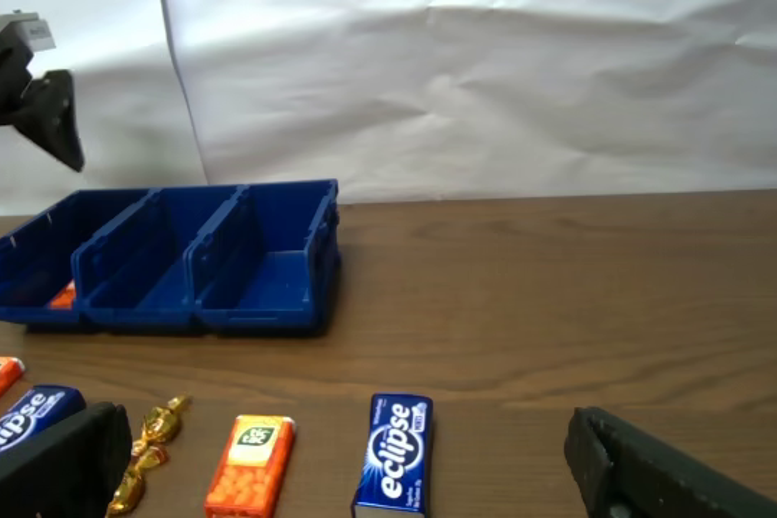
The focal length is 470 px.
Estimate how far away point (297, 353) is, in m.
0.380
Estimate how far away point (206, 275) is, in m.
0.391
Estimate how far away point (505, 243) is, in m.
0.501
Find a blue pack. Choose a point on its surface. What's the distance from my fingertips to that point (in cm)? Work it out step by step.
Where the fingertips would meet: pixel (354, 408), depth ≈ 9.9 cm
Blue pack: pixel (396, 453), depth ≈ 26.1 cm
Ahead = object depth - fingertip depth = 26.1 - 9.9 = 16.2 cm
Right of the fingertips ≈ 2.4 cm
Down from the fingertips ≈ 7.5 cm
Straight-line distance = sqrt(ahead^2 + right^2 + down^2) = sqrt(16.2^2 + 2.4^2 + 7.5^2) = 18.0 cm
